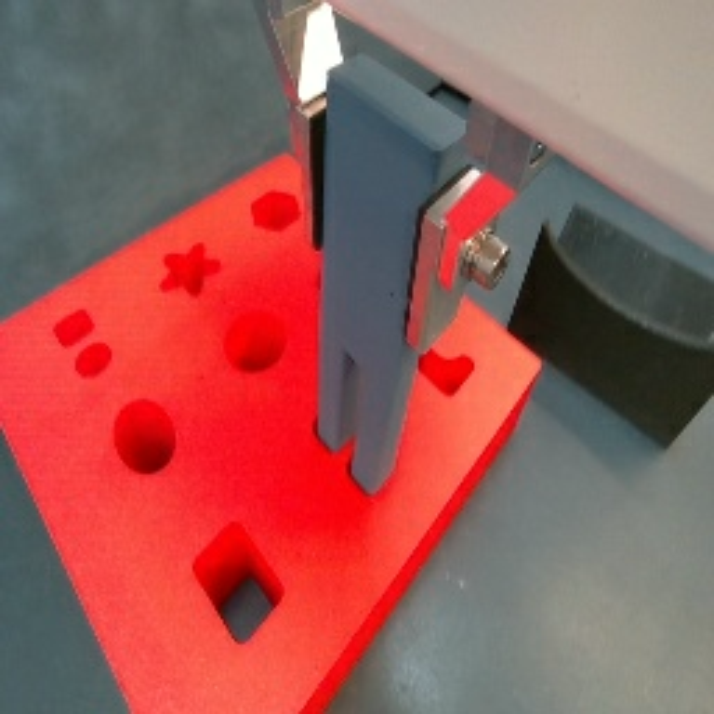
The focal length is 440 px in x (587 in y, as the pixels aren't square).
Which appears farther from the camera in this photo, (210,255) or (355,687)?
(210,255)

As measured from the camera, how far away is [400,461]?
21.5 cm

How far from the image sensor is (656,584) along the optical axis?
241 mm

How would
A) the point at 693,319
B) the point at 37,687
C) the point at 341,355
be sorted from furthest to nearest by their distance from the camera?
the point at 693,319 → the point at 37,687 → the point at 341,355

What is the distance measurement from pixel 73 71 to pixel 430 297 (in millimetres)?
309

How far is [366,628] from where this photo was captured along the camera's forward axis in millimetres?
191

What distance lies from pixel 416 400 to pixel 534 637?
11.0cm

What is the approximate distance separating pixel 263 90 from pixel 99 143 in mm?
142

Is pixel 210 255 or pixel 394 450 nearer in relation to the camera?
pixel 394 450

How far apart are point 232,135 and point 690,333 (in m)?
0.38

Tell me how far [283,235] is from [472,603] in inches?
8.14

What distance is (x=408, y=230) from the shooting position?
119 mm

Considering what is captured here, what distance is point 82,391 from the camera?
0.23 meters

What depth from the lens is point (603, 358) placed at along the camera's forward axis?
0.946 ft

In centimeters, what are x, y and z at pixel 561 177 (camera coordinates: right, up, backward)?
(21.9, 14.1, -44.5)

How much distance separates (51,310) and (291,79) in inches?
8.33

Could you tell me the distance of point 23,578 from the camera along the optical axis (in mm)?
228

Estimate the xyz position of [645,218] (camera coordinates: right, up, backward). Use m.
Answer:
(0.286, 0.102, -0.417)

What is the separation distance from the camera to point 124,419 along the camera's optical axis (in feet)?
0.74

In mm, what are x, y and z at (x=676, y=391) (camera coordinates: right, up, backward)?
(201, -15, -265)

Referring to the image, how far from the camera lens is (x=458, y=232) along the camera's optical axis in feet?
0.33

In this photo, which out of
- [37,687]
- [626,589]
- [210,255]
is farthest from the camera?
[210,255]

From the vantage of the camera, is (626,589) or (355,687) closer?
(355,687)
